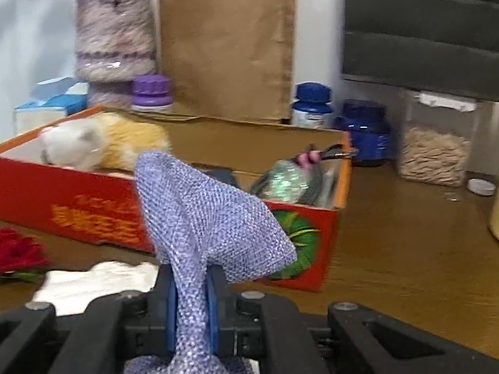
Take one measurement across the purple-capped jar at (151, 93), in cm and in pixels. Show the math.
Real size: about 5.5 cm
Edge pixels: (132, 93), (170, 93)
Apparent size = 170 - 132 = 38 px
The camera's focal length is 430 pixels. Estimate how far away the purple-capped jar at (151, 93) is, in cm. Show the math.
Depth = focal length * real size / apparent size = 430 * 5.5 / 38 = 62.2 cm
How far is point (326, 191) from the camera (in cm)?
37.1
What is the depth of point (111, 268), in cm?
31.5
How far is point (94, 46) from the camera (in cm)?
61.2
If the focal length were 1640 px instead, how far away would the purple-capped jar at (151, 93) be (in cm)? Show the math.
Depth = focal length * real size / apparent size = 1640 * 5.5 / 38 = 237.4 cm
